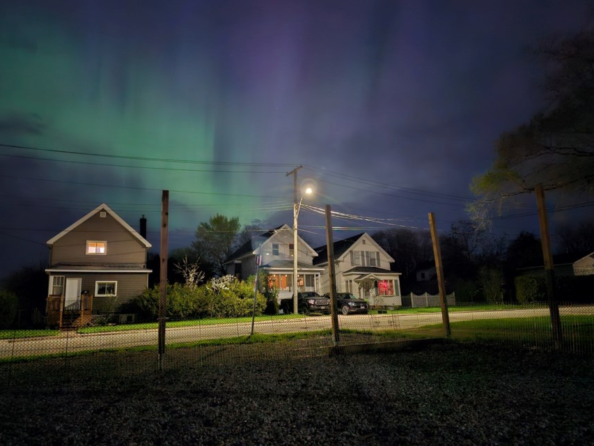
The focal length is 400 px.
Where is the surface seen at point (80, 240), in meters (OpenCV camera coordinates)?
(-15.48, 1.29, 27.94)

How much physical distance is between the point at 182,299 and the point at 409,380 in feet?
59.0

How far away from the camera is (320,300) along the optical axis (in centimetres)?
2801

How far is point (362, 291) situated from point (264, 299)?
13.6 m

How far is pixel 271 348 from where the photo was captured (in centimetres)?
1163

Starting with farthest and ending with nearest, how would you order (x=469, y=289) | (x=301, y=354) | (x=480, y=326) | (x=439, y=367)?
(x=469, y=289) > (x=480, y=326) > (x=301, y=354) > (x=439, y=367)

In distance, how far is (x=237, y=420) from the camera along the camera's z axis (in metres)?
5.38

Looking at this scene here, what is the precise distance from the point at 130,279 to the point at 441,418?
2612cm

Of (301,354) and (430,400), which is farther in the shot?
(301,354)

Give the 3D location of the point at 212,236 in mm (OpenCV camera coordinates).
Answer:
(-12283, 1996, 56905)

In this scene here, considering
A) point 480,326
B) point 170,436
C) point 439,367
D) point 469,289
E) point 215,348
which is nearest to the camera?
point 170,436

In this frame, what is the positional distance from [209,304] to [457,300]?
22828 mm

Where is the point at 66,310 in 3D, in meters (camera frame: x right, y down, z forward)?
(-12.91, 4.91, 21.88)

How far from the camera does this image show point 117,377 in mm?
8229

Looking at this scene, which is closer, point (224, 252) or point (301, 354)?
point (301, 354)

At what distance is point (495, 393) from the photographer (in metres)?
6.56

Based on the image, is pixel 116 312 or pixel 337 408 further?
pixel 116 312

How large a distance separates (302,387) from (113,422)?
10.4 ft

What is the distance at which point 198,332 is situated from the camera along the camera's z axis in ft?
55.2

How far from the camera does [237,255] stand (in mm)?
44629

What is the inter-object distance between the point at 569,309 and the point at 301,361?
12.4 metres

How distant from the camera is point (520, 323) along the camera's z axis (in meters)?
13.7

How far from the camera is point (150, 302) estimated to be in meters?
23.6
